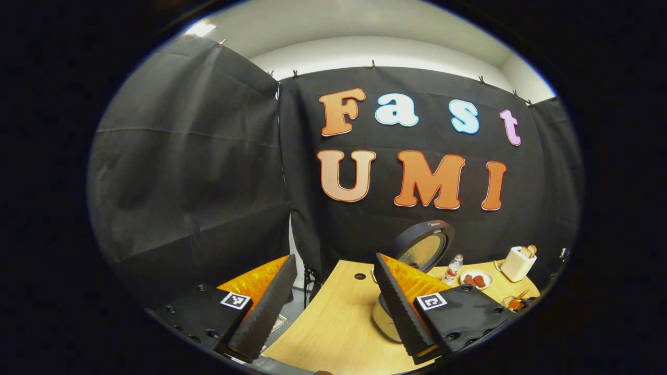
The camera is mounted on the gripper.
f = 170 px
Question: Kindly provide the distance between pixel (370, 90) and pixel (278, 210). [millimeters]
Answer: 959

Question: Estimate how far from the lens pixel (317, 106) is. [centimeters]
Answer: 89.4

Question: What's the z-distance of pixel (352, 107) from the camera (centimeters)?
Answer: 82.6

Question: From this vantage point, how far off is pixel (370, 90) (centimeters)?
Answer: 78.2

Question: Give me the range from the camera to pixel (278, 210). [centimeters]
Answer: 92.2

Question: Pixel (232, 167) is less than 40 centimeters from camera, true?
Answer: no

